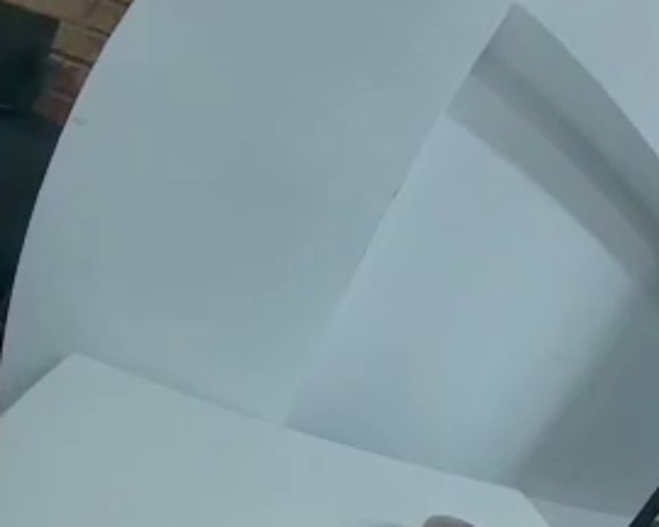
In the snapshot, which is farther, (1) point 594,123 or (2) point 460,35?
(1) point 594,123

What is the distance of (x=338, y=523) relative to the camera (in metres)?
0.319

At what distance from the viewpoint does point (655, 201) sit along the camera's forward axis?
0.645 metres

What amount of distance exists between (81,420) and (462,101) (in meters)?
0.718

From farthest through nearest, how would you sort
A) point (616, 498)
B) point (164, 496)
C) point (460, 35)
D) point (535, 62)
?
point (616, 498) > point (535, 62) > point (460, 35) > point (164, 496)

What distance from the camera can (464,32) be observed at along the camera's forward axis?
45.3cm

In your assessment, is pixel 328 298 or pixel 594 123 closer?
pixel 328 298

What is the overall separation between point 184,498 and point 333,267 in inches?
11.97

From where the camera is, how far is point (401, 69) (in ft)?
1.484

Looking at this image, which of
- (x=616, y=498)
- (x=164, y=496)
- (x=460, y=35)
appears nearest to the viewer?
(x=164, y=496)

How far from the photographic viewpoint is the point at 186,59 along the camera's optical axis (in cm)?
43.2

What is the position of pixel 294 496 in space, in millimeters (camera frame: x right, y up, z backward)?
(-47, -238, -338)

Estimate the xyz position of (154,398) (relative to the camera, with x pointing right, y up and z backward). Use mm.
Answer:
(-210, -147, -408)

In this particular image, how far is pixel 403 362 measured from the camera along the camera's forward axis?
0.683 m

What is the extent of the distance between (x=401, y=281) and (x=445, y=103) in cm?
31.6

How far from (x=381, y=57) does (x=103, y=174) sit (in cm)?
35.1

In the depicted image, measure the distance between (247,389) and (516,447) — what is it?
26.75 inches

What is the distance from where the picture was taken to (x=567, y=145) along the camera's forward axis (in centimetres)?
66.6

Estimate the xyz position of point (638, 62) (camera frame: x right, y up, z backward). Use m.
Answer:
(0.507, 0.401, -0.508)

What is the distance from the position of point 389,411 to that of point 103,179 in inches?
24.00

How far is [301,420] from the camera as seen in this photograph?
675 mm

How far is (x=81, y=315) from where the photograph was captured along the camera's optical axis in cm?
44.5

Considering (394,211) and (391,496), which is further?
(394,211)
